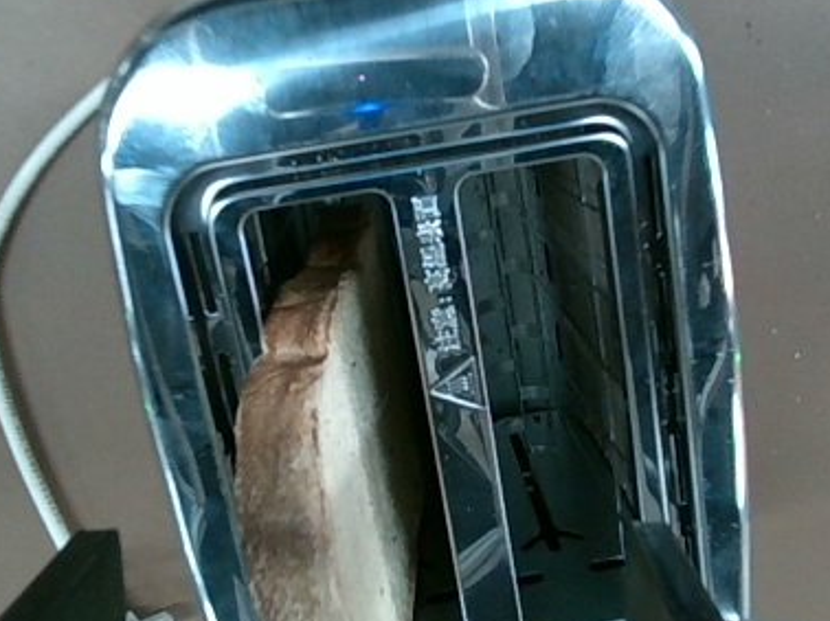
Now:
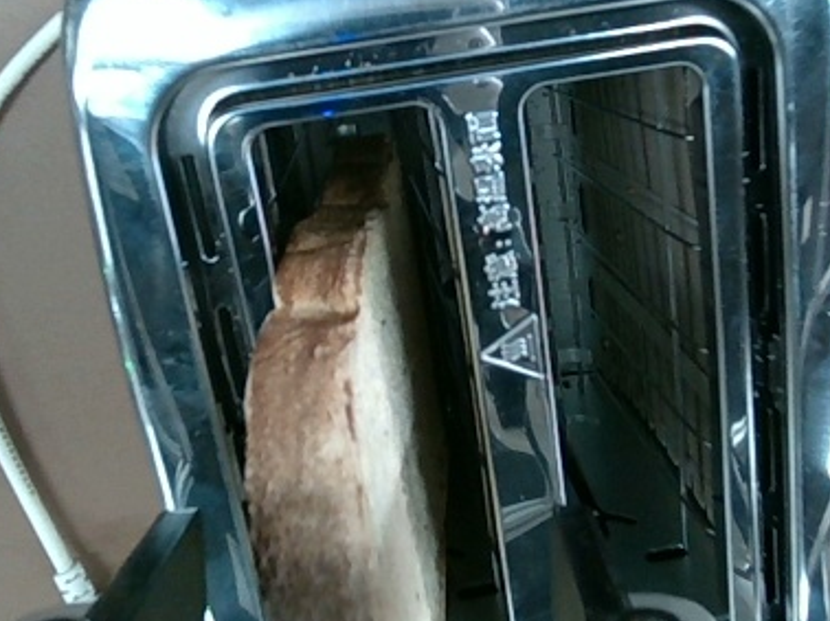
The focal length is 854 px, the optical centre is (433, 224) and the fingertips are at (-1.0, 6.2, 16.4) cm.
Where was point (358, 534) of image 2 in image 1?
[320, 528]
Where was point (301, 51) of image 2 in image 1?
[282, 152]
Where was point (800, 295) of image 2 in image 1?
[691, 339]
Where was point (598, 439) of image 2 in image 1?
[558, 466]
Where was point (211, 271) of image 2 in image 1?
[213, 323]
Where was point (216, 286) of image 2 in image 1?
[216, 336]
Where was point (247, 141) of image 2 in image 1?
[241, 221]
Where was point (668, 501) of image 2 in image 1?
[611, 518]
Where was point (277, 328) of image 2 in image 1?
[262, 369]
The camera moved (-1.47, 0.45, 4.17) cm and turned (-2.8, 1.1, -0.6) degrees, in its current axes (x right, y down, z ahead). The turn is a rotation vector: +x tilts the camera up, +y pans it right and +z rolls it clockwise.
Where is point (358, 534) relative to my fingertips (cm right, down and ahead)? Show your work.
Match in image 1: (320, 528)
Lens distortion: small
With the camera's turn undone = (320, 528) rotated by (2.8, -1.1, 0.6) degrees = (302, 481)
Shift in x = 302 - 358 = -56 px
Pixels from centre = 302 - 433 = -131 px
Depth = (focal length × move right - pixels from centre × move ahead) / shift = (854 × (-1.47) - (-131) × 4.17) / (-56) = (-1255.38 - (-546.27)) / (-56) = -709.11 / (-56) = 12.7 cm
Right of the camera = (x - centre x) × depth / focal length = (358 - 433) × 12.7 / 854 = -1.1 cm
Down from the camera = (y - centre y) × depth / focal length = (534 - 224) × 12.7 / 854 = 4.6 cm
From the fingertips = (right, down, depth) - fingertips = (-1.1, 4.6, 12.7) - (-1.0, 6.2, 16.4) = (-0.1, -1.6, -3.7) cm
If I closed now, would that point be between the fingertips? no
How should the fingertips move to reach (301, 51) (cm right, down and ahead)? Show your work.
Match in image 1: (282, 152)
Lens distortion: small
With the camera's turn undone = (282, 152) rotated by (2.8, -1.1, 0.6) degrees = (265, 108)
Shift in y = 108 - 51 = 57 px
Pixels from centre = 108 - 224 = -116 px
Depth = (focal length × move down - pixels from centre × move ahead) / shift = (854 × 0.45 - (-116) × 4.17) / 57 = (384.3 - (-483.72)) / 57 = 868.02 / 57 = 15.2 cm
Right of the camera = (x - centre x) × depth / focal length = (301 - 433) × 15.2 / 854 = -2.3 cm
Down from the camera = (y - centre y) × depth / focal length = (51 - 224) × 15.2 / 854 = -3.1 cm
From the fingertips = (right, down, depth) - fingertips = (-2.3, -3.1, 15.2) - (-1.0, 6.2, 16.4) = (-1.3, -9.3, -1.2) cm
If I closed now, would that point be between the fingertips? no
